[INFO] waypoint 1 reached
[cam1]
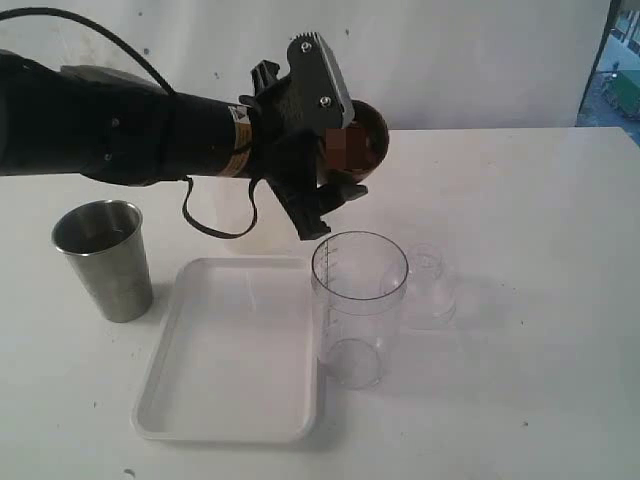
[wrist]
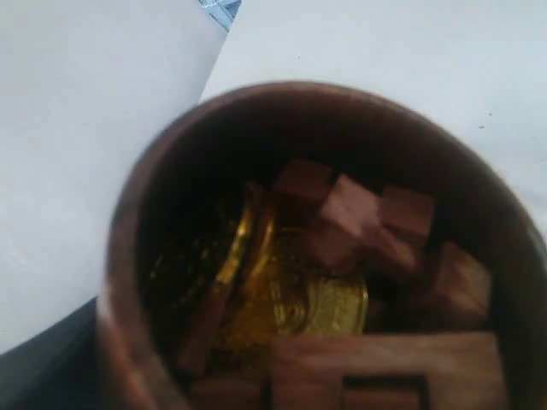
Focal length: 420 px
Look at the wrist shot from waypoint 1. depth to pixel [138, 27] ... 57.3 cm
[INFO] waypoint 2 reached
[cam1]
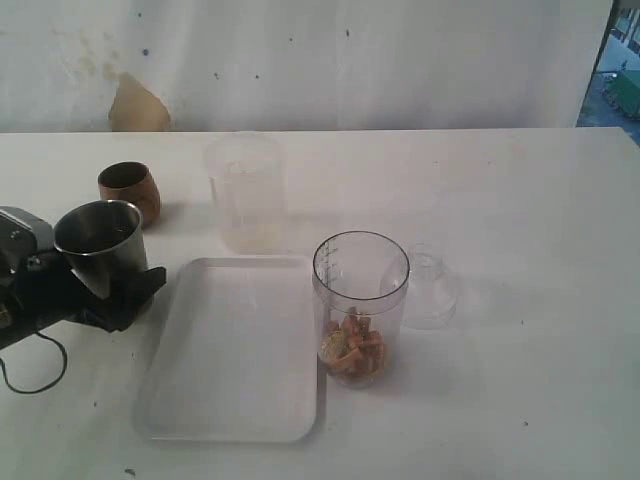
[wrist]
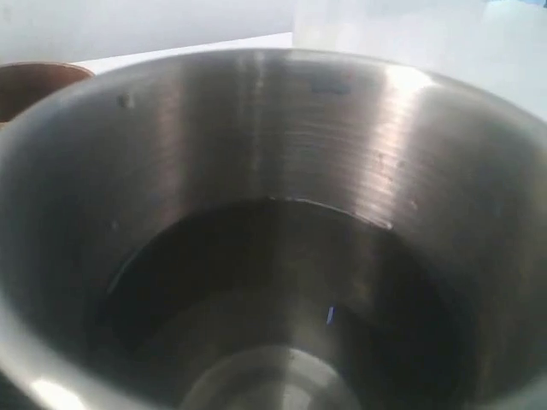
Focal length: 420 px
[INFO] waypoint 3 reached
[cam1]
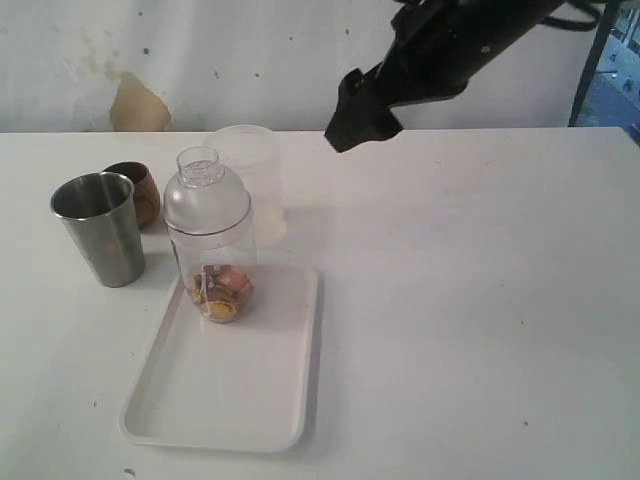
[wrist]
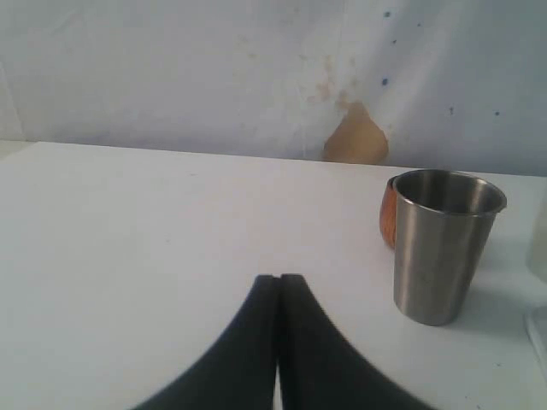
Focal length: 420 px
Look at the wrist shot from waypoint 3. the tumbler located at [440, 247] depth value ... 32.6 cm
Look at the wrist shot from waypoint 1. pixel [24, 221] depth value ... 45.0 cm
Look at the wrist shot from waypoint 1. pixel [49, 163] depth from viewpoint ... 47.4 cm
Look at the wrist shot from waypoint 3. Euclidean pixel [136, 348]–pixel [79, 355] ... 4.2 cm
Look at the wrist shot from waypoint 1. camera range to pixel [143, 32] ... 57.8 cm
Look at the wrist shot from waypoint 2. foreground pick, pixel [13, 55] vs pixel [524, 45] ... Pixel [13, 55]
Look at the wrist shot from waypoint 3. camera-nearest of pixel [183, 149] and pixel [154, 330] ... Pixel [154, 330]
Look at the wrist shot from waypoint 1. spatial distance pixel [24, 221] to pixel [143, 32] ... 29.2 cm
